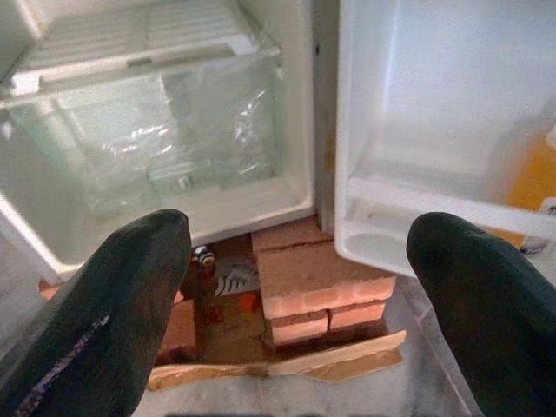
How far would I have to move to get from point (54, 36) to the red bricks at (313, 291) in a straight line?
~21.2 in
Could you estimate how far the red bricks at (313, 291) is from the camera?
~20.6 in
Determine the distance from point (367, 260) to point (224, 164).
~11.3 in
